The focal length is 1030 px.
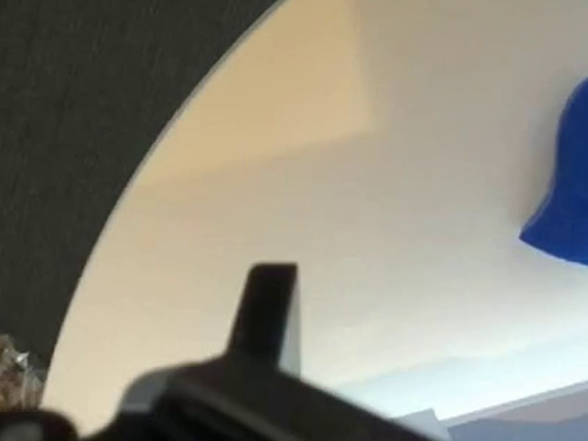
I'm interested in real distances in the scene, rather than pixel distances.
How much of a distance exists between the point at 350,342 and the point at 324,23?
208 millimetres

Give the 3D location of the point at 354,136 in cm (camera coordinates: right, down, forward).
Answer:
(3.7, -5.1, 61.8)

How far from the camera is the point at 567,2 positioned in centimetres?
60.0

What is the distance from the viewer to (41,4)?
53.32 inches

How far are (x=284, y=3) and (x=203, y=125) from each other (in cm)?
8.6

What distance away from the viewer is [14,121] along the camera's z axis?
1416mm

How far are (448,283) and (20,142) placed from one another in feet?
2.991

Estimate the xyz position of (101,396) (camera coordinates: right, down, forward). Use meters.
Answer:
(-0.118, 0.109, 0.661)

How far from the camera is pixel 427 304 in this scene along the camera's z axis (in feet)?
2.176

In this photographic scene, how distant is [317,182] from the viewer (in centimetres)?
62.7

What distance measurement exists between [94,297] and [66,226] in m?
0.864

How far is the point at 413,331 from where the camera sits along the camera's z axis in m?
0.669

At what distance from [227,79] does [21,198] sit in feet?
3.027

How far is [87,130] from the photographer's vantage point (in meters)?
1.432

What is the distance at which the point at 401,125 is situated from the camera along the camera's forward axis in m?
0.619

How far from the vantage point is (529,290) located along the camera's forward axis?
66.7 cm

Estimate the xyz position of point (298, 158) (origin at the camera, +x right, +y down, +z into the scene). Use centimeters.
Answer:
(0.4, -3.8, 62.0)
